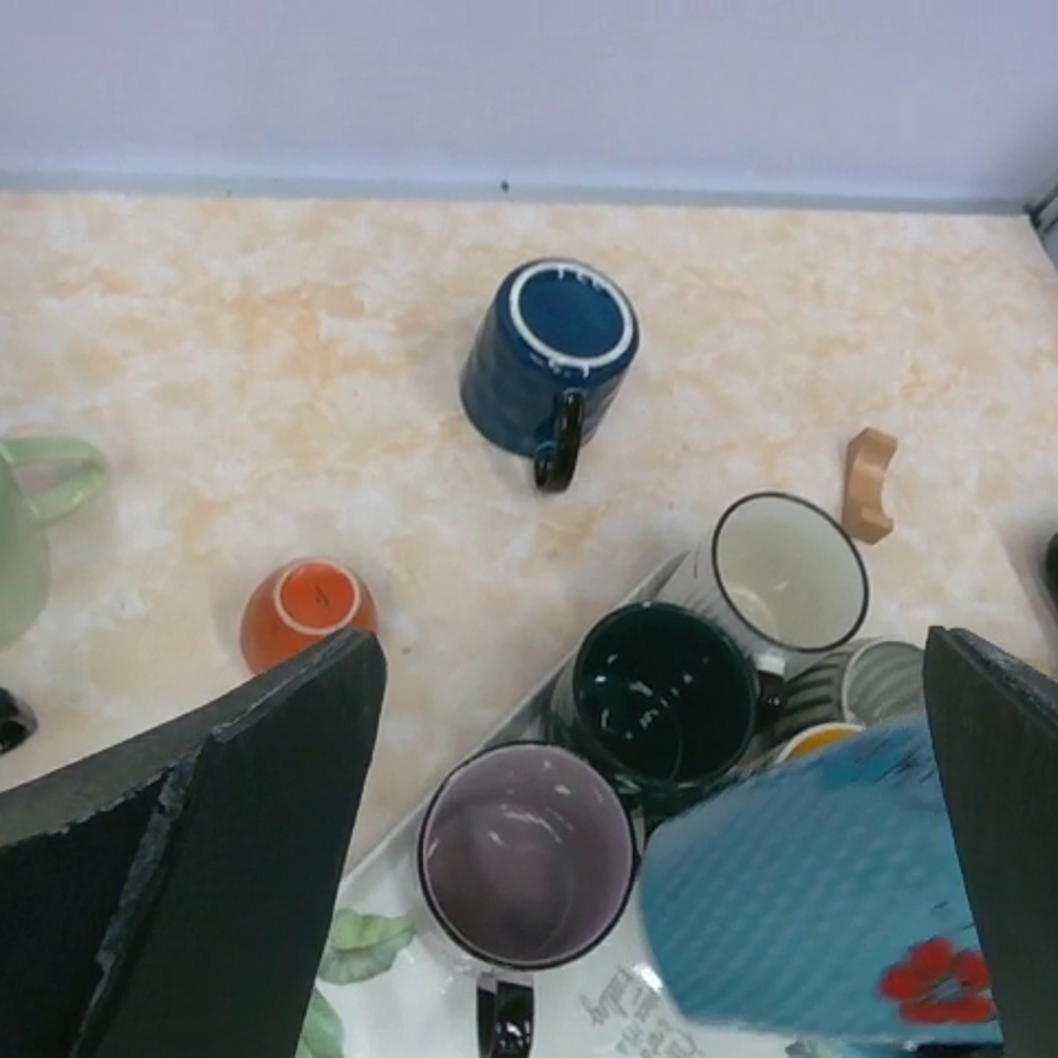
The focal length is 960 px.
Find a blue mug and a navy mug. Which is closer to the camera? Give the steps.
Blue mug: pixel (807, 913), depth ≈ 22.7 cm
Navy mug: pixel (560, 336), depth ≈ 51.4 cm
Compare the depths: 22.7 < 51.4
Answer: blue mug
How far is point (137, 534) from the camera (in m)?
0.47
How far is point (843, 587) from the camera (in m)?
0.50
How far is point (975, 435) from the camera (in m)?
0.73
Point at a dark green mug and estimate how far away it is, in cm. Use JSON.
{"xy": [657, 682], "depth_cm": 48.7}
